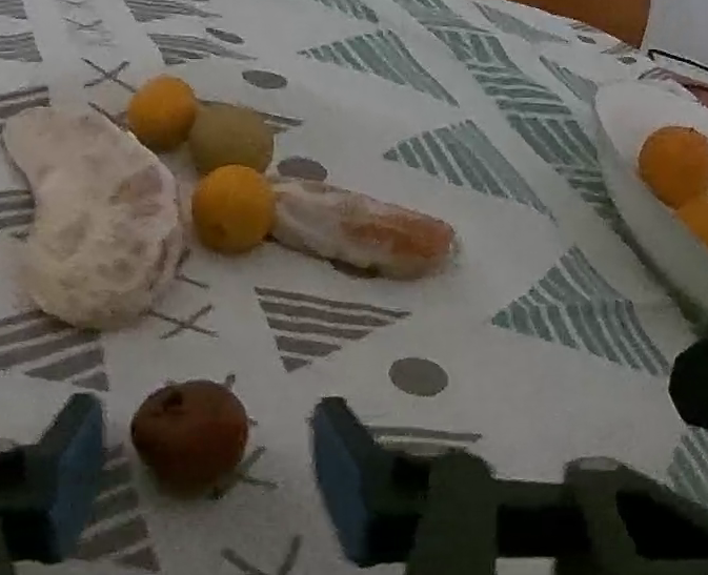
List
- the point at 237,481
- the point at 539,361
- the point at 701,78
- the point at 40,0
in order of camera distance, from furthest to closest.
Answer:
the point at 701,78
the point at 40,0
the point at 539,361
the point at 237,481

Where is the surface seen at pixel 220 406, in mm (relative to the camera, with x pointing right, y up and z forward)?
(-28, -25, 162)

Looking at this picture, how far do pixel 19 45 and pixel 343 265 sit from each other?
0.148 meters

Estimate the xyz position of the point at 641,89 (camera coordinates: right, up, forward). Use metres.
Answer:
(0.155, 0.100, 0.385)

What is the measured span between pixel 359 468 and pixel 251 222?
4.86 inches

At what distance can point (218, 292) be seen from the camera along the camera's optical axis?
0.215 metres

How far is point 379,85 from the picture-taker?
347mm

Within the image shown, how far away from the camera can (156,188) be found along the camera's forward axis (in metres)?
0.207

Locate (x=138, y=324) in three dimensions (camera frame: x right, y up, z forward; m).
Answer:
(-0.055, -0.010, 0.195)

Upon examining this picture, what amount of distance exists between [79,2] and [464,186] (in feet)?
0.603

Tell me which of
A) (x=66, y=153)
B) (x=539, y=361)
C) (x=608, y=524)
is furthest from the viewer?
(x=539, y=361)

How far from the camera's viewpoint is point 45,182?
0.681ft

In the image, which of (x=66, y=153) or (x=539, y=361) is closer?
(x=66, y=153)

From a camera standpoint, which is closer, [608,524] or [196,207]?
[608,524]

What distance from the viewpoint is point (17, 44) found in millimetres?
264

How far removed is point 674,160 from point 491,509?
0.308m

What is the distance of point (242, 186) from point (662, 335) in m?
0.168

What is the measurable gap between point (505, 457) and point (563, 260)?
4.31 inches

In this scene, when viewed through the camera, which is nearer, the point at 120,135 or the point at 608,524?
the point at 608,524

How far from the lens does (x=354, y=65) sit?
0.354m

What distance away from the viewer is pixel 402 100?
34.4cm

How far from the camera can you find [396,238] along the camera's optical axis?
240 mm

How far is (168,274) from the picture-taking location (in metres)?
0.201
